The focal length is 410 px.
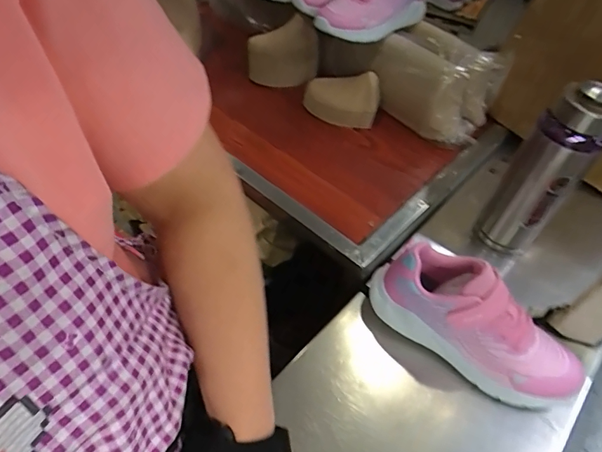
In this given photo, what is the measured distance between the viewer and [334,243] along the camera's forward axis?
0.552 meters

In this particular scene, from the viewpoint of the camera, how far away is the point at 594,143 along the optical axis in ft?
1.471

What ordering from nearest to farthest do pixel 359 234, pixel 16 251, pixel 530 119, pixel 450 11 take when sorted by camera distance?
pixel 16 251 < pixel 359 234 < pixel 530 119 < pixel 450 11

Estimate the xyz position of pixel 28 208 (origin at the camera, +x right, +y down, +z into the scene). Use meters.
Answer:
(-0.112, -0.007, 0.170)

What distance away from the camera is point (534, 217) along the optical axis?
1.734ft

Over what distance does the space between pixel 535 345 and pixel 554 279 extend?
0.274m

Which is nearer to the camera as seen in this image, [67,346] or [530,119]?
[67,346]

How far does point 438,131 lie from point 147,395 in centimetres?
61.9

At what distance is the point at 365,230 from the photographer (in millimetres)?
587

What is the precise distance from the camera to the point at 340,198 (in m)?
0.622

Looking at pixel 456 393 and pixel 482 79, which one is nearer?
pixel 456 393

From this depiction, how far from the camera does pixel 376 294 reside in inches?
19.77

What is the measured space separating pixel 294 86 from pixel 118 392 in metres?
0.685

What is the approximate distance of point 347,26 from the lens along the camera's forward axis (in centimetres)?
65.3

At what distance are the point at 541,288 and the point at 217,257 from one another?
593mm

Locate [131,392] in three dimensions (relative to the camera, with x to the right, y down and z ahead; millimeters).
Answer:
(-86, 84, 210)

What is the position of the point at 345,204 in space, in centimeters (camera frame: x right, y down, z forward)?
(6.6, -3.3, 61.6)

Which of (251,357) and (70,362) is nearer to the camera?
(70,362)

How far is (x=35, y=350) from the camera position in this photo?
0.554ft

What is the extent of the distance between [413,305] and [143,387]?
0.318 meters

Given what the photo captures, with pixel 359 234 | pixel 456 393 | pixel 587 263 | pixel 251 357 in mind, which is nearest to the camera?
pixel 251 357

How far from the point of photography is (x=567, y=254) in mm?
669

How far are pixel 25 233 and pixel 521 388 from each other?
1.540 feet
